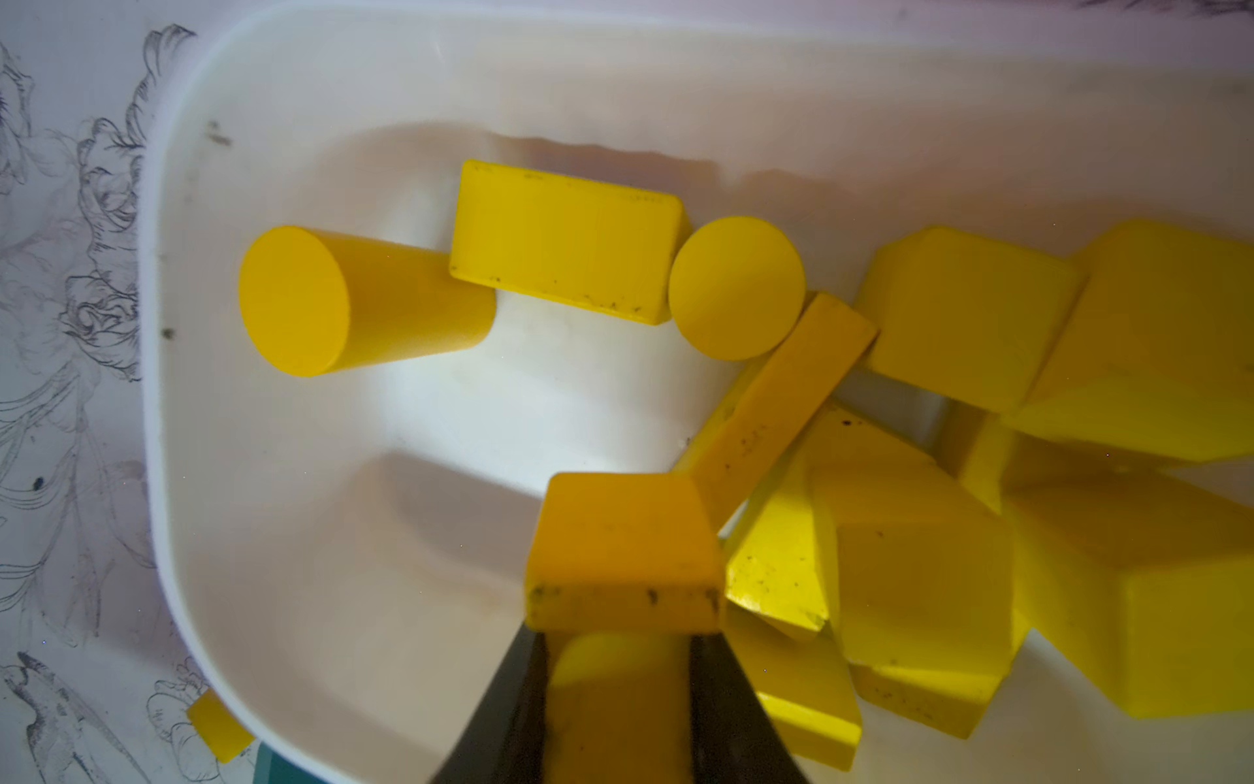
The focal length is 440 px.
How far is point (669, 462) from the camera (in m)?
0.140
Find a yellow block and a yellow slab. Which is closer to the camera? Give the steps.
Yellow block: at (568, 240), depth ≈ 10.7 cm
Yellow slab: at (624, 564), depth ≈ 7.5 cm
Comparison: 7.5 < 10.7
Answer: yellow slab
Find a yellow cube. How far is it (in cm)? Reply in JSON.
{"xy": [1134, 551], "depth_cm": 8.0}
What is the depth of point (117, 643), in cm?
23.2
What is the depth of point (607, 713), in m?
0.078
